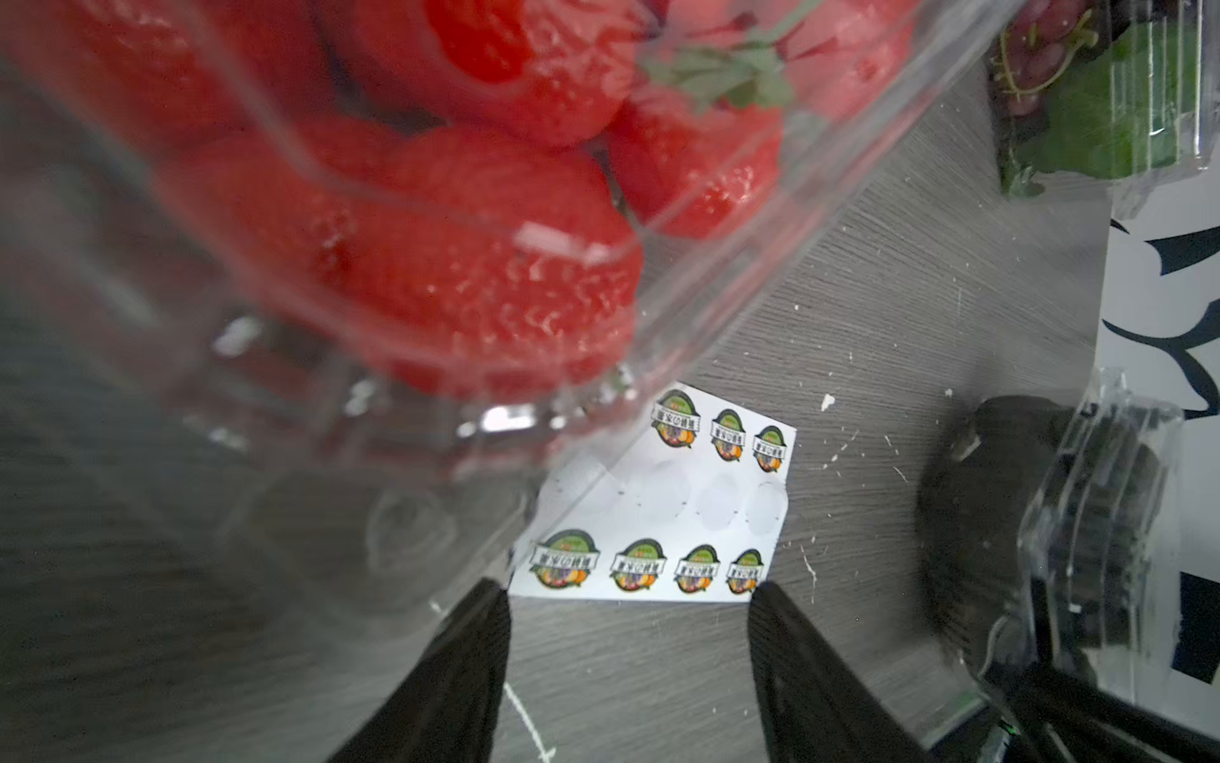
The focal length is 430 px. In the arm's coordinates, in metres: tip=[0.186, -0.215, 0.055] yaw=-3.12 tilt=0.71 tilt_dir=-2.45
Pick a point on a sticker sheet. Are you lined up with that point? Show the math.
Sticker sheet: at (666, 501)
Going straight down, the gripper lands at: (546, 540)
Offset right in the picture ≈ 0.046 m
Offset up in the picture ≈ 0.002 m
Picture right, in the arm's axes = (cos(yaw), sin(yaw)) = (cos(-3.12), sin(-3.12)) = (-1.000, -0.022)
Picture up, in the arm's axes = (-sin(yaw), cos(yaw)) = (0.022, -1.000)
Move = offset right × picture right + offset up × picture up = 0.046 × (-1.000, -0.022) + 0.002 × (0.022, -1.000) = (-0.046, -0.003) m
Target = tip + move = (0.186, -0.215) + (-0.046, -0.003) = (0.140, -0.218) m
Length of the move = √((-0.046)² + (-0.003)²) = 0.046 m
Lined up (within 0.02 m)? 0.046 ≥ 0.02, so no
